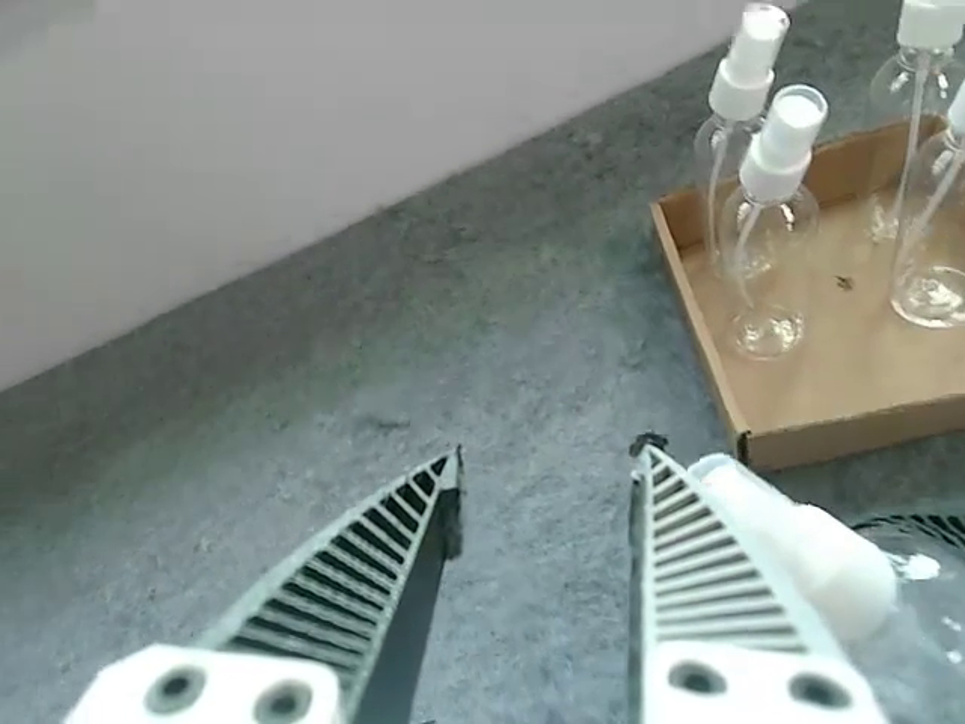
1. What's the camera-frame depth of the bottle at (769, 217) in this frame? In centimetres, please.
27.9 cm
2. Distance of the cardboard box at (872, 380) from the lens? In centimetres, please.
32.1 cm
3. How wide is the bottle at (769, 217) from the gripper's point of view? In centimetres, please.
4.0 cm
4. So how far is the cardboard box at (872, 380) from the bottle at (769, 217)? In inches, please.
4.1 in
